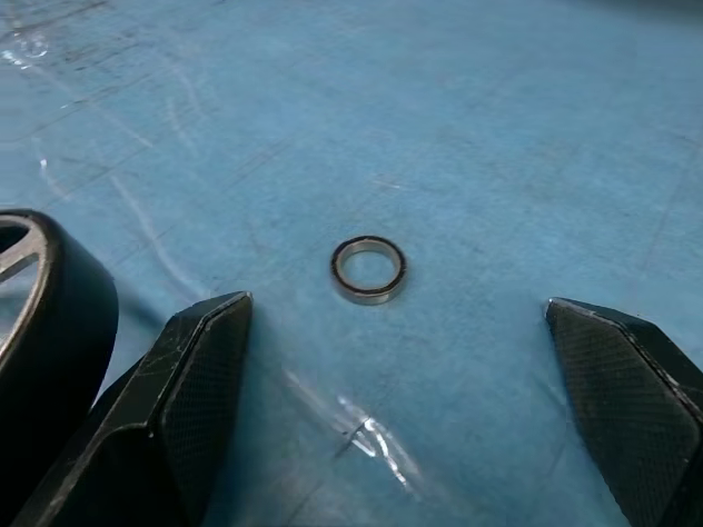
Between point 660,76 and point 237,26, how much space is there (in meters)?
0.20

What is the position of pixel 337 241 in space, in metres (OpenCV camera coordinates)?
(-0.004, -0.006, 0.127)

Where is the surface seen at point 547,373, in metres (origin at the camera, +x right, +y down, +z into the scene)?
(0.045, 0.025, 0.100)

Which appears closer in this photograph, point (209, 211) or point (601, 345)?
point (601, 345)

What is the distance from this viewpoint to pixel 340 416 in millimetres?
94

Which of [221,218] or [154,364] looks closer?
[154,364]

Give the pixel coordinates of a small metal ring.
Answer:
[368,269]

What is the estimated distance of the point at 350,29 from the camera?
0.727ft

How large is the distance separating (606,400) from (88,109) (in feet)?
0.64

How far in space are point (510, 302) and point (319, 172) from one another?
0.07 m

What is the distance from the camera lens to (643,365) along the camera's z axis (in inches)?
2.70

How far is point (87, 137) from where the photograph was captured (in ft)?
0.52

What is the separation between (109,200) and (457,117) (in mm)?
126

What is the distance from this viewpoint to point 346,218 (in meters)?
0.13

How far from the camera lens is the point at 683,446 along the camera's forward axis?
0.06 m

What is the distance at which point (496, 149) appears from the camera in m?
0.15

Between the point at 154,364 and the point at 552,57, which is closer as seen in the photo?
the point at 154,364

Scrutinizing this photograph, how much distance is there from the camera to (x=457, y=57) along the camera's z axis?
0.661ft
